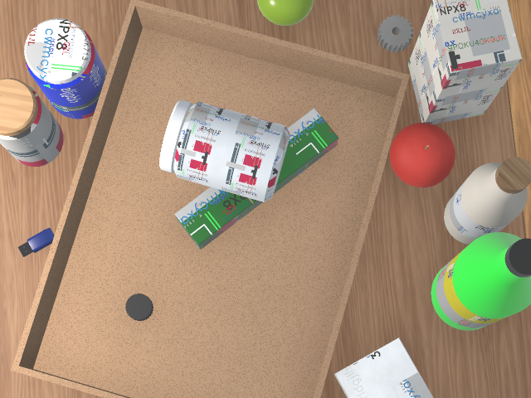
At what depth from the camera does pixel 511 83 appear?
2099 millimetres

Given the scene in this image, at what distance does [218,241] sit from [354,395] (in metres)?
0.216

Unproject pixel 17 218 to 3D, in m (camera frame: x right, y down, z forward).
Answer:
(-0.265, 0.021, 1.273)

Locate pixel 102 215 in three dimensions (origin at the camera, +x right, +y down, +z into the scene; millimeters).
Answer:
(-174, 18, 1270)

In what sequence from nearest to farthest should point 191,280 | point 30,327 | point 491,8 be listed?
point 491,8 < point 30,327 < point 191,280

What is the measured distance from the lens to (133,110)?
1.291 m

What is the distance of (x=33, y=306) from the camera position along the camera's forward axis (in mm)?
1181

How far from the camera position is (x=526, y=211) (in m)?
2.058

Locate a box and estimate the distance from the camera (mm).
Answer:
[462, 58], 1090 mm

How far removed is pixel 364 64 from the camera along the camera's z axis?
1225 millimetres

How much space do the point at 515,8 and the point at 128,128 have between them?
41.75 inches

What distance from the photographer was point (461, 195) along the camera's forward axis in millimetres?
1155

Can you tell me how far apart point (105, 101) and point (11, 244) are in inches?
7.40

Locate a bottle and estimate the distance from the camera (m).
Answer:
(488, 200), 1.102 m

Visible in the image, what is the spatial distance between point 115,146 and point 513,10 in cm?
107.3

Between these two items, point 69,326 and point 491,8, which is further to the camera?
point 69,326

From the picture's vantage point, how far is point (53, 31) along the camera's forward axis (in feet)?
3.801

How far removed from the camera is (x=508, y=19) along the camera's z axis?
1.096m

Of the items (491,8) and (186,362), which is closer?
(491,8)
